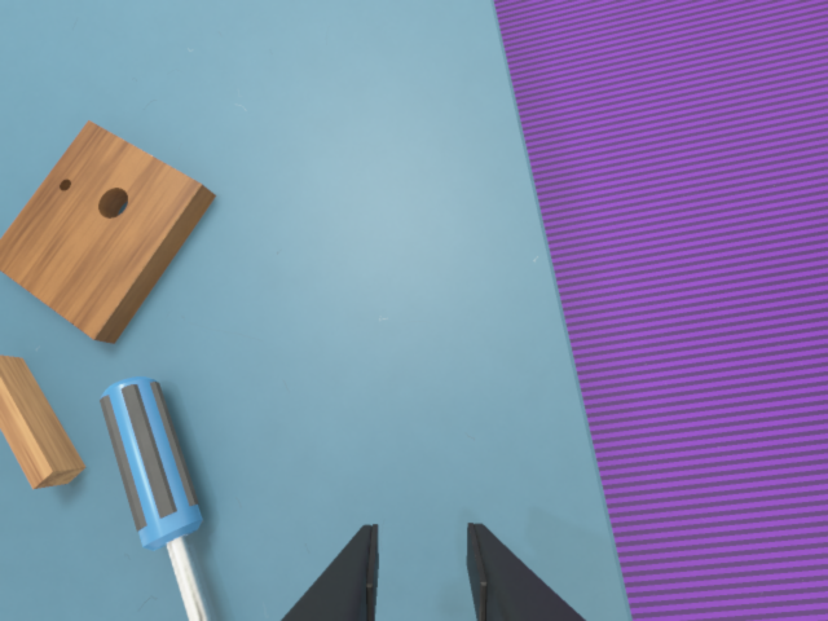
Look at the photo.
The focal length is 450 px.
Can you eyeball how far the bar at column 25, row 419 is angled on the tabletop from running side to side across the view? 48 degrees.
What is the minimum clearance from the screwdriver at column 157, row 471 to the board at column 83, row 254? 31mm.
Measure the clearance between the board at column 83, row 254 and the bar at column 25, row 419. 35mm.
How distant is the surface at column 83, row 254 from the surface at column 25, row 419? 88mm.
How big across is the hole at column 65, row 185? 7mm.
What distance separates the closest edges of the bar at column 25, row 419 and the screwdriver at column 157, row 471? 30mm.
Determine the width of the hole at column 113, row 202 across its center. 18mm.
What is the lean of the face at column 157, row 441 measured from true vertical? 21 degrees.
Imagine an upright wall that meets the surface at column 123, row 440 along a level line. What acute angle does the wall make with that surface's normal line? 8 degrees.
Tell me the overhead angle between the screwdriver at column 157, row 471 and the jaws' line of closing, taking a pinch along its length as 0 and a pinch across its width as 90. 64 degrees.
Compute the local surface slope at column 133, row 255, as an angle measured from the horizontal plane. 0 degrees.
